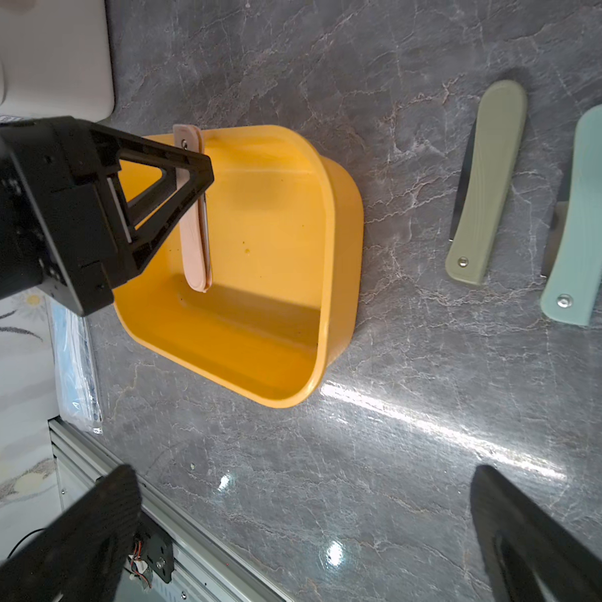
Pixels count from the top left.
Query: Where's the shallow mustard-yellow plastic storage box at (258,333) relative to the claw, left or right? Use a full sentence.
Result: The side of the gripper that the shallow mustard-yellow plastic storage box at (258,333) is on is the left.
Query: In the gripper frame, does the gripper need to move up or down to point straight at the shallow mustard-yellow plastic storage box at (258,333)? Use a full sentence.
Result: In the gripper's frame, the vertical direction toward the shallow mustard-yellow plastic storage box at (258,333) is down.
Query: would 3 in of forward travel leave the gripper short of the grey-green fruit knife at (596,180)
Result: yes
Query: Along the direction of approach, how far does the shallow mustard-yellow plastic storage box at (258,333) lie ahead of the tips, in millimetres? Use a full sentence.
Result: Ignoring sideways offset, the shallow mustard-yellow plastic storage box at (258,333) is ahead of the fingertips along the approach axis by 195 mm.
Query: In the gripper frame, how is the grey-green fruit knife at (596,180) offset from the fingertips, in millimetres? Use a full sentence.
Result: The fingertips will meet the grey-green fruit knife at (596,180) after a gripper-frame move of 135 mm right, 61 mm up and 100 mm forward.
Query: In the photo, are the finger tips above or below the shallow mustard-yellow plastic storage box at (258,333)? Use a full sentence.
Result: The finger tips appear below the shallow mustard-yellow plastic storage box at (258,333) in the photo.
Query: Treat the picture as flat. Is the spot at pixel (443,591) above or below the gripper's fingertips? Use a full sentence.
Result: The spot at pixel (443,591) appears below the gripper's fingertips in the picture.
